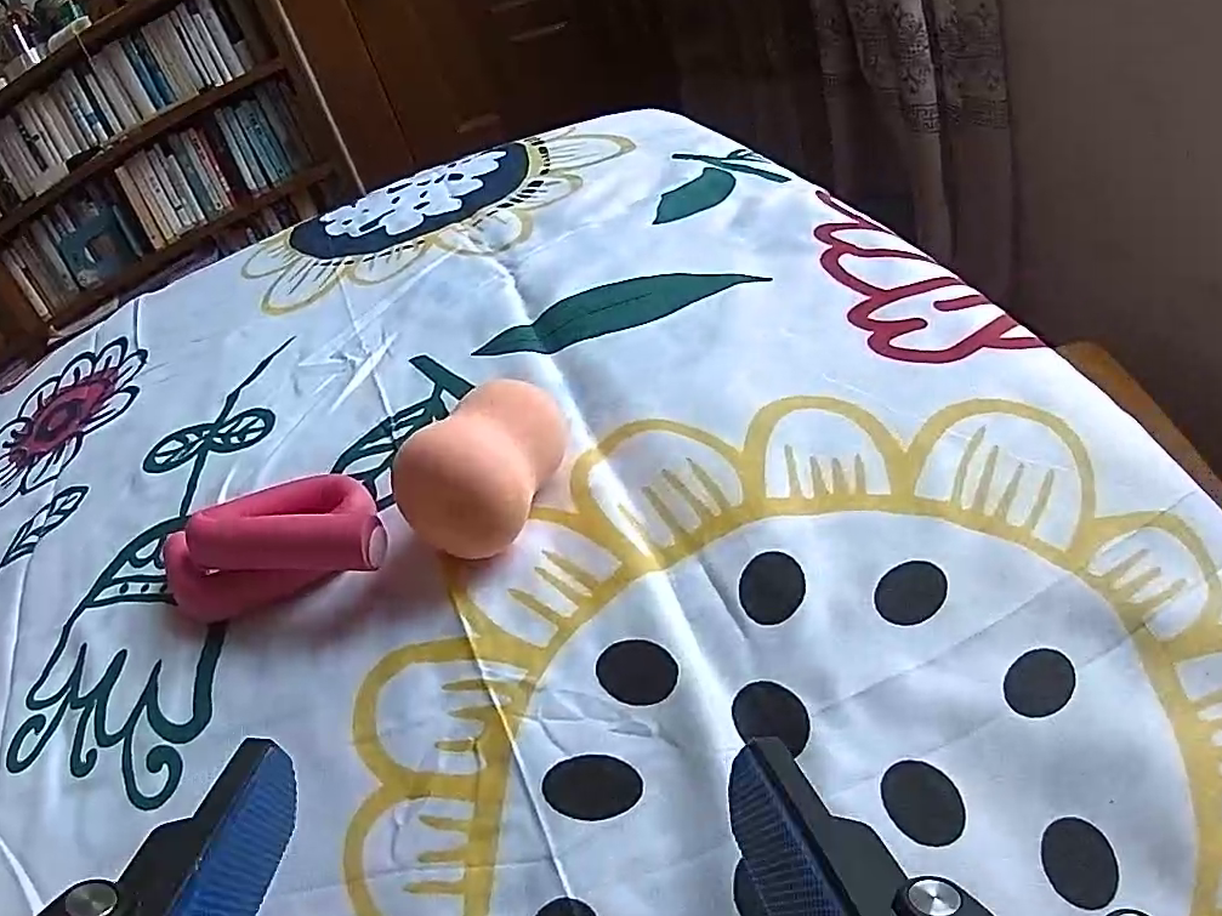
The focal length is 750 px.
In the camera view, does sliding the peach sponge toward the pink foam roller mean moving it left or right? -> left
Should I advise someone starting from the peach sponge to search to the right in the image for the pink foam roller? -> no
